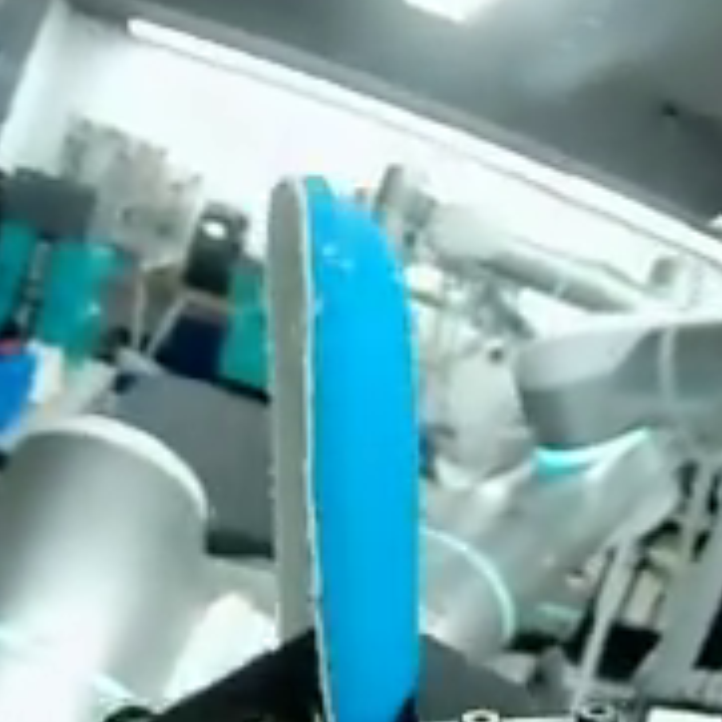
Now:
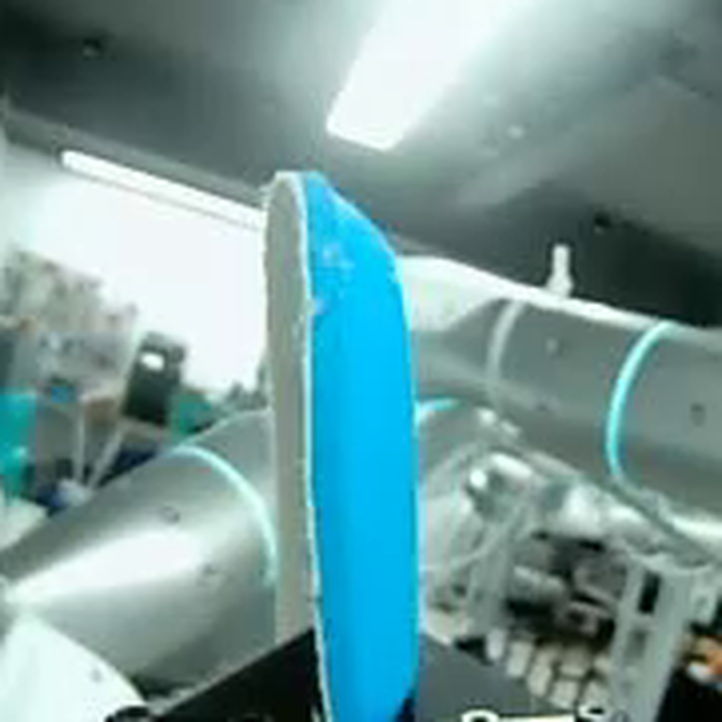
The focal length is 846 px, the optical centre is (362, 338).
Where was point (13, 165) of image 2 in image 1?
[77, 33]
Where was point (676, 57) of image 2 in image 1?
out of view
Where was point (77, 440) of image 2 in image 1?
[137, 309]
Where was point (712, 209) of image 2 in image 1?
out of view
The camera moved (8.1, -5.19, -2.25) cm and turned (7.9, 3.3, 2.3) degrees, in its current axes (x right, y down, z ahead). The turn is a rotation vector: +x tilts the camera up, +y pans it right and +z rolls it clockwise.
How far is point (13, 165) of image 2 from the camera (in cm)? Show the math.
In image 1: (77, 33)
Lens distortion: too large to triangulate
Depth ≈ 459.1 cm
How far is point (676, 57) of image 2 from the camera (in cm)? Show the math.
In image 1: out of view, so can't triangulate
Depth ≈ 259.3 cm
